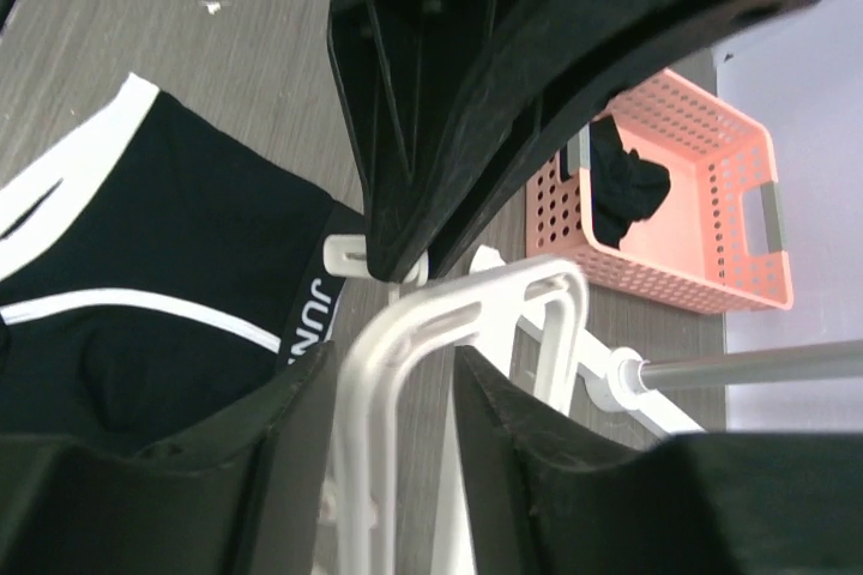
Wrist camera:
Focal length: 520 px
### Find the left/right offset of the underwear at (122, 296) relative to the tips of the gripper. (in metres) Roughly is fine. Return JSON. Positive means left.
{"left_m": 0.16}

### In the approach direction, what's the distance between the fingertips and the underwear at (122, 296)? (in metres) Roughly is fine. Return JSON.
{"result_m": 0.11}

